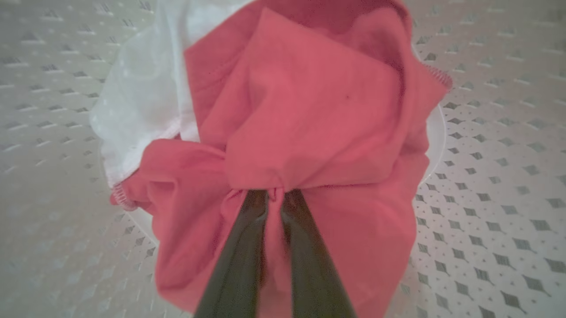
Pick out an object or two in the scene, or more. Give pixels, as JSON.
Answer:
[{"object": "clothing", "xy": [310, 110]}]

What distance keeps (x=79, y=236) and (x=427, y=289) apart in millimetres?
234

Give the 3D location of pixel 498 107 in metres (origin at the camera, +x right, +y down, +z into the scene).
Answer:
(0.106, -0.022, 0.101)

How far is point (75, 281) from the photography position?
13.3 centimetres

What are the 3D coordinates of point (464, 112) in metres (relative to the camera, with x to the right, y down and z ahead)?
(0.105, -0.023, 0.120)

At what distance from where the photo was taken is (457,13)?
0.299ft

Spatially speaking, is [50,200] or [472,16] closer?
[472,16]

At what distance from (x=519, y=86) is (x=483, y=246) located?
0.292 feet

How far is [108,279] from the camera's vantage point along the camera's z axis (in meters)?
0.150

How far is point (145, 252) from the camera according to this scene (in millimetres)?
180

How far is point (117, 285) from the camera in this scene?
0.502ft

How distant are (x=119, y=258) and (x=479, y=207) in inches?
9.99

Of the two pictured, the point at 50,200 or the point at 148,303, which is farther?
the point at 148,303

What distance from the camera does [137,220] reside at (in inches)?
7.26

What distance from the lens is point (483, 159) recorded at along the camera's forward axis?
12.1 cm

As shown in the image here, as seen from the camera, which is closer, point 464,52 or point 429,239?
point 464,52

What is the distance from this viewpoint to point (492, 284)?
4.14 inches

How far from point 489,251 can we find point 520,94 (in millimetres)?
86
